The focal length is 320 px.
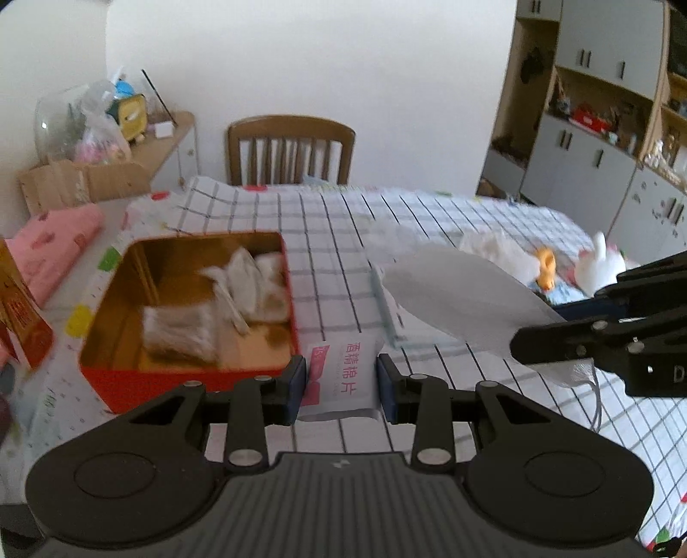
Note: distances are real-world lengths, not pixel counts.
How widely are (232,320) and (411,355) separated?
0.185 m

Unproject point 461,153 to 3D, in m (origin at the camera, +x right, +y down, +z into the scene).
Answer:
(0.564, -0.624, 1.342)

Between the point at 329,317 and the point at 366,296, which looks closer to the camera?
the point at 329,317

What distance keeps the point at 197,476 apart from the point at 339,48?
4.195 ft

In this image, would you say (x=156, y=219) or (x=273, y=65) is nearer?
(x=156, y=219)

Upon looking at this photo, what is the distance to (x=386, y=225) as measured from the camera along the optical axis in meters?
0.514

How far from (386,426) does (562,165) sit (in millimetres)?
2699

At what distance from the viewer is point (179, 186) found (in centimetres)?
81.4

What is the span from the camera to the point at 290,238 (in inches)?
18.13

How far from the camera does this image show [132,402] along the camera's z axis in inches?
8.37

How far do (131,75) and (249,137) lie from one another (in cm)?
55.1

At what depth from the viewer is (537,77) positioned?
7.131 feet

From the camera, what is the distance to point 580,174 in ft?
6.053

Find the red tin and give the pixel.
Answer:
[188, 374]

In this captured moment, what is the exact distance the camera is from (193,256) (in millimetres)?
350

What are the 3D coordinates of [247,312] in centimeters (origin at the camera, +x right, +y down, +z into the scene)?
(-9.3, 2.6, 31.3)

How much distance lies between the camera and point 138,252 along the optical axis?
31.9 centimetres

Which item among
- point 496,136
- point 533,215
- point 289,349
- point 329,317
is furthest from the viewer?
point 496,136
